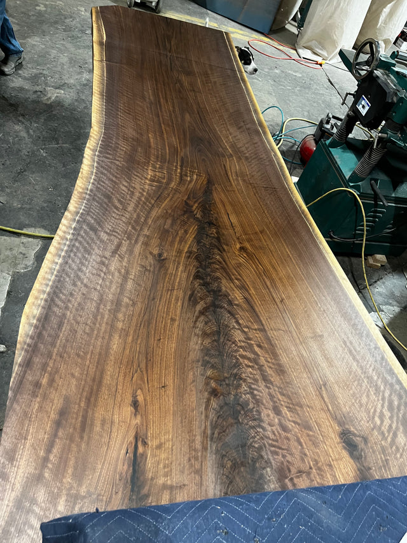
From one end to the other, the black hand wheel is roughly 0.2 metres.
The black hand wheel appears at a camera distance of 2.9 metres.
